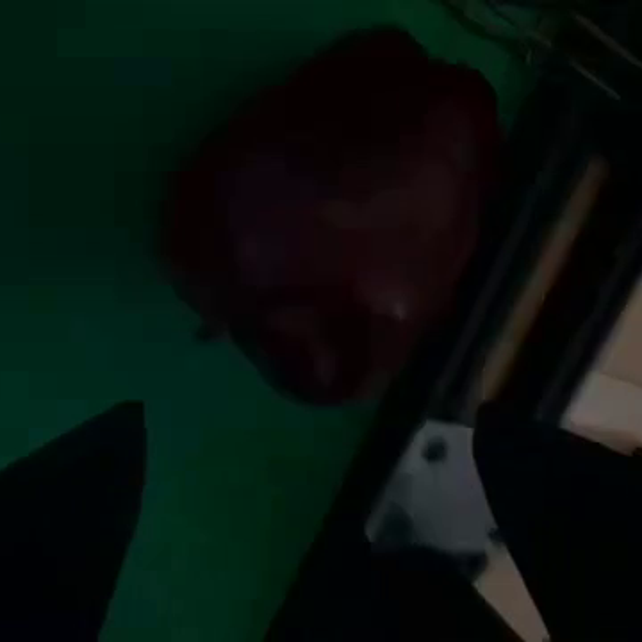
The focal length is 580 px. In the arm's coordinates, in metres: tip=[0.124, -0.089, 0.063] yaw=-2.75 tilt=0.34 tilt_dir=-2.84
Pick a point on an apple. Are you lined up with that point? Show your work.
Apple: pixel (337, 214)
Going straight down, the gripper lands at: (257, 350)
Offset right in the image ≈ 0.018 m
Offset up in the image ≈ 0.031 m
Image right, in the arm's axes = (cos(yaw), sin(yaw)) = (cos(-2.75), sin(-2.75)) = (-0.924, -0.382)
Image up, in the arm's axes = (-sin(yaw), cos(yaw)) = (0.382, -0.924)
Move = offset right × image right + offset up × image up = 0.018 × (-0.924, -0.382) + 0.031 × (0.382, -0.924) = (-0.005, -0.036) m
New position = tip + move = (0.124, -0.089) + (-0.005, -0.036) = (0.119, -0.125) m
Length of the move = √((-0.005)² + (-0.036)²) = 0.036 m
Lined up (within 0.02 m)? 0.036 ≥ 0.02, so no
